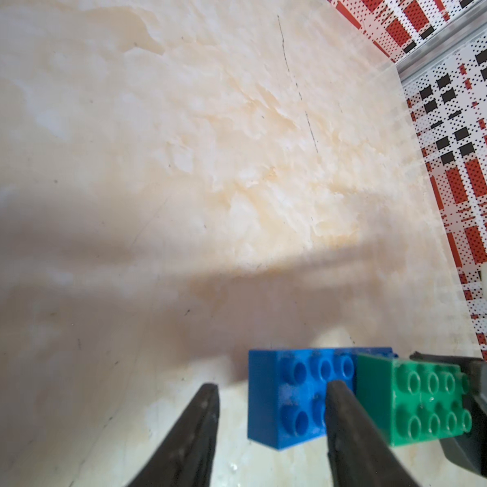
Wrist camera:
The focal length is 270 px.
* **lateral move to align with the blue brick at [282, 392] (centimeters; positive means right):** 0.4
